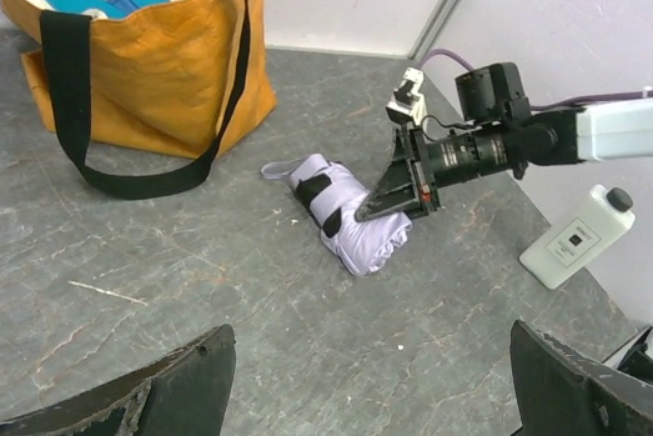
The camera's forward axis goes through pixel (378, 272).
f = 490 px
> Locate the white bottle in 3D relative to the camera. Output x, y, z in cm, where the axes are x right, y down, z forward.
(30.9, -7.5, 67.1)
